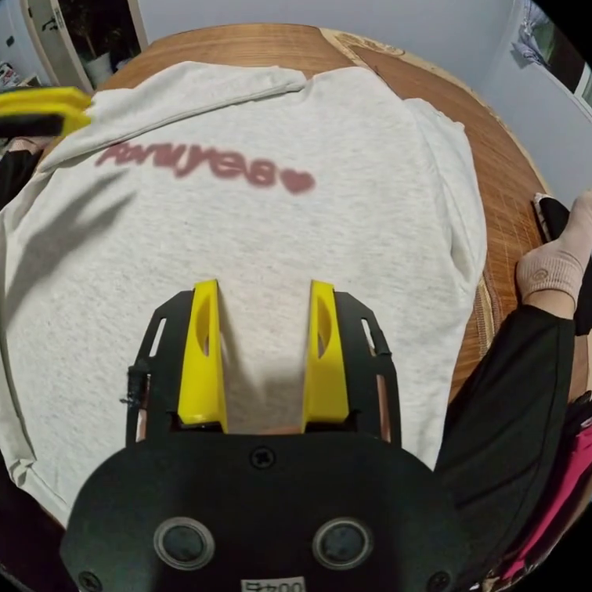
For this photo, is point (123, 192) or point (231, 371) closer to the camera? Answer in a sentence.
Of point (123, 192) and point (231, 371), the one in front from the camera's view is point (231, 371).
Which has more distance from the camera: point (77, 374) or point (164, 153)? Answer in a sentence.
Of point (164, 153) and point (77, 374), the camera is farther from point (164, 153).
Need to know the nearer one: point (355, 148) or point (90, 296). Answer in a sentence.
Of point (355, 148) and point (90, 296), the shallower in depth is point (90, 296).
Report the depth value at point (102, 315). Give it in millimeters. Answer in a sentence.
Point (102, 315) appears at a camera distance of 149 millimeters.
